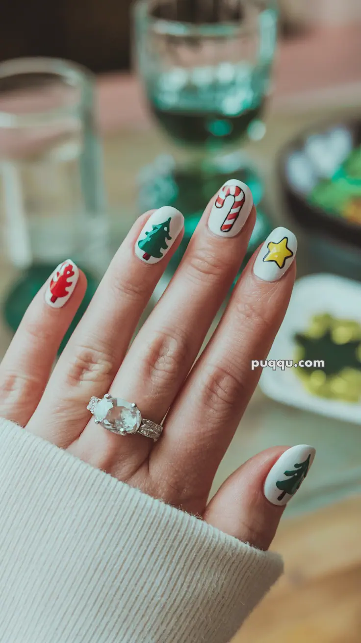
Question: How far off is the surface at (48, 536) from whoever took this picture?
Answer: It's 249 millimeters away.

Question: In terms of distance from the camera, does the surface at (82, 493) exceed the surface at (282, 398)? Return a boolean.
Answer: False

Question: How far off is the surface at (111, 375) from whoever took this picture?
Answer: Roughly 272 millimeters from the viewpoint.

Question: Range to the silver ring at (122, 417)?
Answer: 261 millimeters from the camera.

